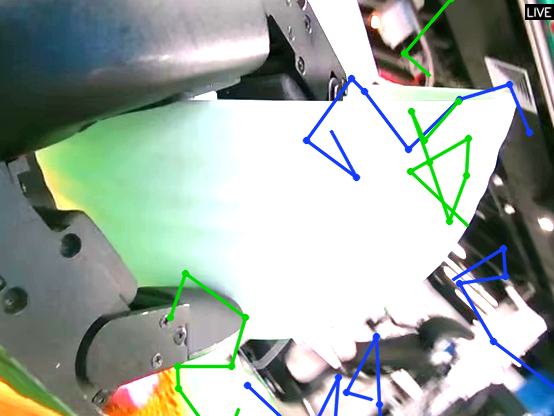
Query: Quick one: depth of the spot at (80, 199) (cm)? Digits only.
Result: 15
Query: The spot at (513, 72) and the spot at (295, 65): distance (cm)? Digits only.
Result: 461
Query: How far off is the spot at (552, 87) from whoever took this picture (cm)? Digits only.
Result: 354
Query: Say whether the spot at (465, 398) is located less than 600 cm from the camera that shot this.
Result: Yes
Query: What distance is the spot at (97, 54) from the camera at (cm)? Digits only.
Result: 7
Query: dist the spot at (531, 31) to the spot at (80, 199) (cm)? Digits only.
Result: 400
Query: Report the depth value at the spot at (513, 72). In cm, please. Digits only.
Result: 406
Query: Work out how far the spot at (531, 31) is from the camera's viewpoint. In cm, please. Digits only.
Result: 337
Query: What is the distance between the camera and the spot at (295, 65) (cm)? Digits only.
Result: 14
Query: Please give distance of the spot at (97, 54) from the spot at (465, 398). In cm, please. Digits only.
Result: 307
